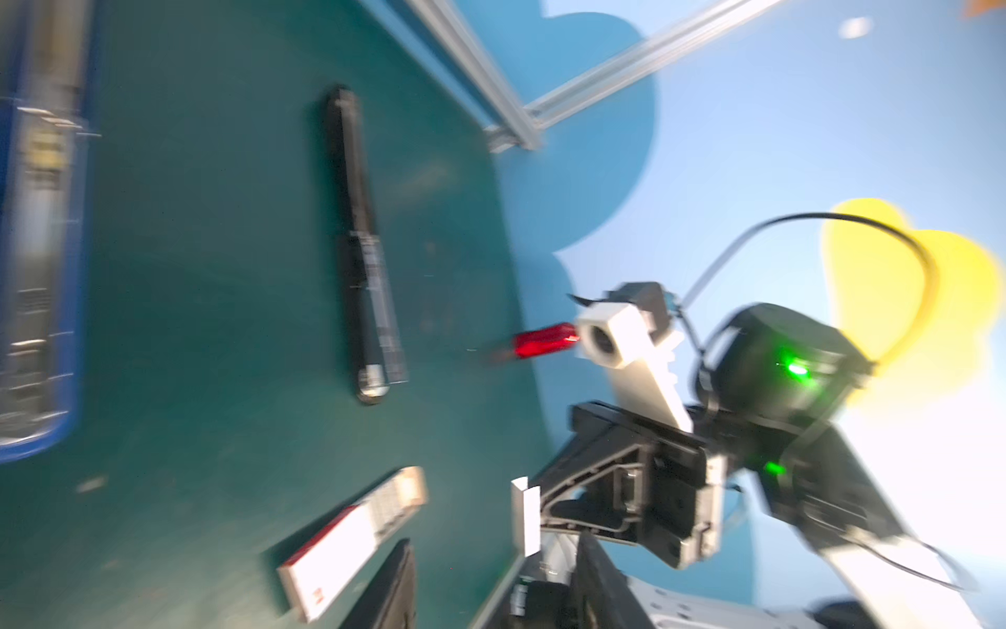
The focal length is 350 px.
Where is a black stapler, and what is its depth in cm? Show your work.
Position in the image: (362, 245)
Opposite edges: (331, 89), (384, 396)
Size in the image = √((384 − 331)² + (396 − 89)²) = 312 px
Real size ≈ 27.2 cm
Distance from the camera = focal length × real size / size in the image = 350 × 27.2 / 312 = 30.5 cm
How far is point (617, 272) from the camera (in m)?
0.655
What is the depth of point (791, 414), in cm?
21.7
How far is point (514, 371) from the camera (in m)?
0.637
